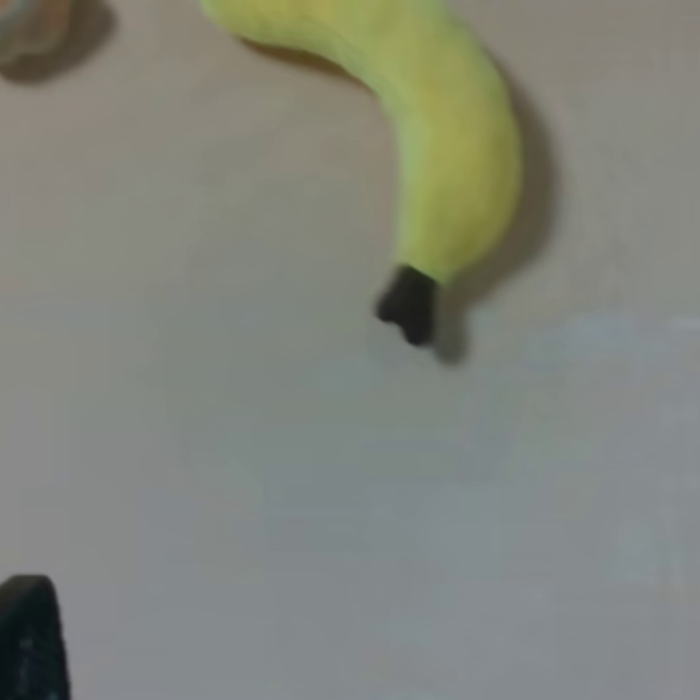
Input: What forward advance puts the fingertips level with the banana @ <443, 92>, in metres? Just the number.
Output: 0.27
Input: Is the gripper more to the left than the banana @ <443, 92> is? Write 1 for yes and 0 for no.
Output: 1
